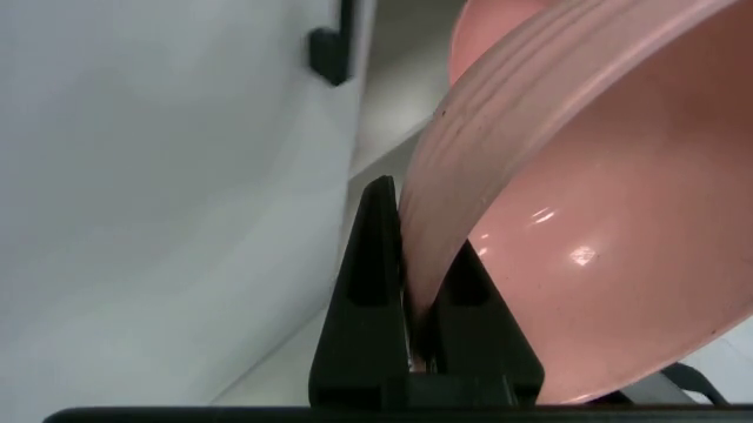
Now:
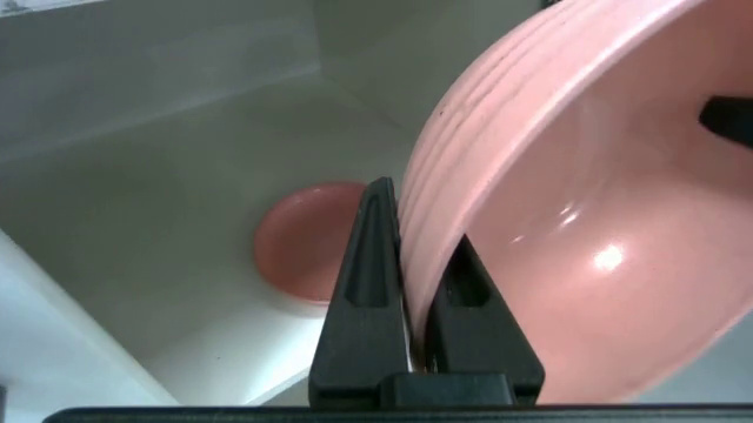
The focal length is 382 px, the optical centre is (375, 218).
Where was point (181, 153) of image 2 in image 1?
out of view
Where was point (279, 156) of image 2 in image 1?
out of view
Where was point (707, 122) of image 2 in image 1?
out of view
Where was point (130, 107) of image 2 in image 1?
out of view
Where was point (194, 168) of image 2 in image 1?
out of view
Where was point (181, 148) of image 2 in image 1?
out of view
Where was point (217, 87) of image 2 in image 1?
out of view
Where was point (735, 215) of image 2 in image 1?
out of view
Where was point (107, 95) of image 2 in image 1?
out of view
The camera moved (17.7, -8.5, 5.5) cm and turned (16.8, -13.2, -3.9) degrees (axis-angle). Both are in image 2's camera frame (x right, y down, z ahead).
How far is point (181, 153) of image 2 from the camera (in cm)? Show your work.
Same point in image 1: out of view, so can't triangulate
Estimated depth ≈ 50.2 cm
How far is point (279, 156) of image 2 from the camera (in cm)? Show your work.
Same point in image 1: out of view, so can't triangulate
Estimated depth ≈ 50.3 cm
